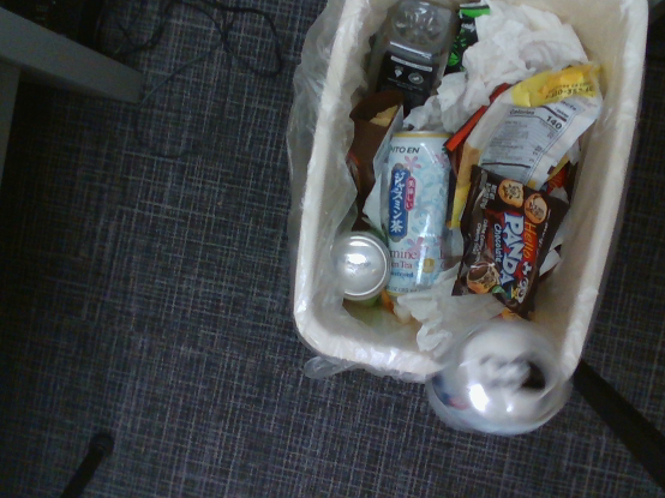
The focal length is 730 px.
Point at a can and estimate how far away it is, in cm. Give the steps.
Pixel: (418, 161)
Endpoints: (410, 290), (419, 132)
Size in pixels = sqrt((419 - 410)**2 + (290 - 132)**2) = 158 px
True size ~ 13.4 cm
Depth = focal length * true size / size in pixels = 730 * 13.4 / 158 = 61.9 cm
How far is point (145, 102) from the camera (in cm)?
98.5
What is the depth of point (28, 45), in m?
0.73
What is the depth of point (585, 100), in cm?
55.0
